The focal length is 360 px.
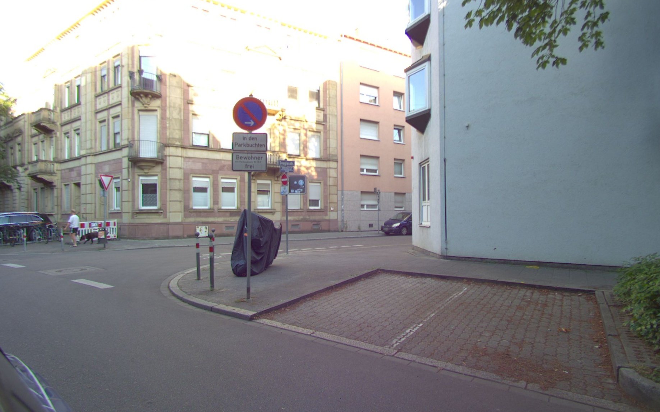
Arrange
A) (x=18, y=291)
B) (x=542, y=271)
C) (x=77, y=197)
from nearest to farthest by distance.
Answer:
1. (x=18, y=291)
2. (x=542, y=271)
3. (x=77, y=197)

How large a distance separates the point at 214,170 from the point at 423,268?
52.3 feet

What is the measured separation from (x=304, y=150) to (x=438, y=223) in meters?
15.7

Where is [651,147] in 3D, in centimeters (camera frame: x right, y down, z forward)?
(675, -120, 767)

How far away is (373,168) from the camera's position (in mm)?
28384

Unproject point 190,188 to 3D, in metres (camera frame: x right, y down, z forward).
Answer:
(-8.03, -0.98, 20.44)

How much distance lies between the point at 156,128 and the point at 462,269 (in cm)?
1792

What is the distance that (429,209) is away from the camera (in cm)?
1176

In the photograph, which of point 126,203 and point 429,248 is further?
point 126,203

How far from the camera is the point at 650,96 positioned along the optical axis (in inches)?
303

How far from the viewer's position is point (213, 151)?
69.5 ft

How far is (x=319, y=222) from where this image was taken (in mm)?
25154

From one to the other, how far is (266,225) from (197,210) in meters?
13.2

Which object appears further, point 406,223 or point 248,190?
point 406,223

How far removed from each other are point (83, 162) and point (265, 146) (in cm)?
2242

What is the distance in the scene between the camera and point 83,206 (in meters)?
22.8

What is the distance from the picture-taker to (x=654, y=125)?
7.63 metres

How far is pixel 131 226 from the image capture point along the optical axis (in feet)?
63.7

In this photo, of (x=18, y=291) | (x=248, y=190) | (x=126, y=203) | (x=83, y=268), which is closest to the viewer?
(x=18, y=291)

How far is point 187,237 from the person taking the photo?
66.1 ft

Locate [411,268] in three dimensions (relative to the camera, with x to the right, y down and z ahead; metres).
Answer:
(1.99, 1.46, 8.72)

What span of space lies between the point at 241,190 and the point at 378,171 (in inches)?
450

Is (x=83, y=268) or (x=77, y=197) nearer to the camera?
(x=83, y=268)
